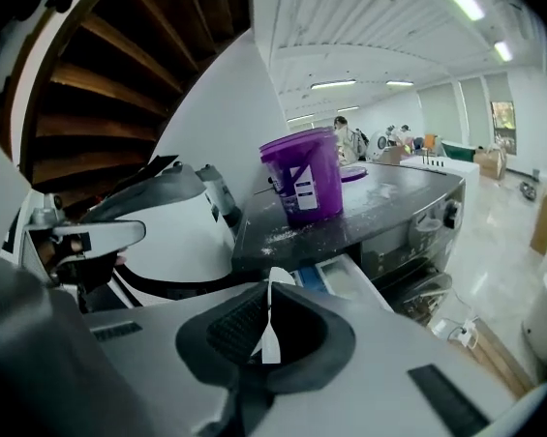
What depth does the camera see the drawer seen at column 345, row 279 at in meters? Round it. About 0.21 meters.
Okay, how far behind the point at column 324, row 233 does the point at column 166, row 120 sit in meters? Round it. About 0.85 meters.
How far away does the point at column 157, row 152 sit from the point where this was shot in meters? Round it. About 1.21 meters.
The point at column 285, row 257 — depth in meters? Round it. About 0.21 meters.
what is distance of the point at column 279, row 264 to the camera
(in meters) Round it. About 0.21 meters.
